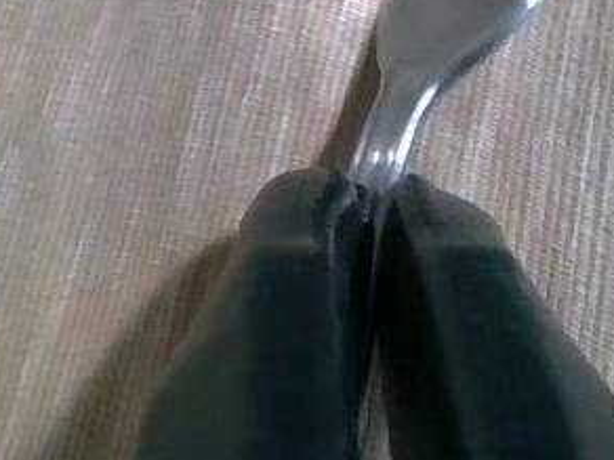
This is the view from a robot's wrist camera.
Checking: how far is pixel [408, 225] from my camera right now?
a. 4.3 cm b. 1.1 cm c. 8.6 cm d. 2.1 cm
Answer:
c
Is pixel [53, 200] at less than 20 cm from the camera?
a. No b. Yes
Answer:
b
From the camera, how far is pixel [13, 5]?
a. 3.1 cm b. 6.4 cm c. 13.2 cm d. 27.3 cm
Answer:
c
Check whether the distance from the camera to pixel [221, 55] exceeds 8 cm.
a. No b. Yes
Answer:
b
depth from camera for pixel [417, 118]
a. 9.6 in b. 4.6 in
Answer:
b
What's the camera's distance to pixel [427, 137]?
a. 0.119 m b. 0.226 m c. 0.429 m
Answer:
a
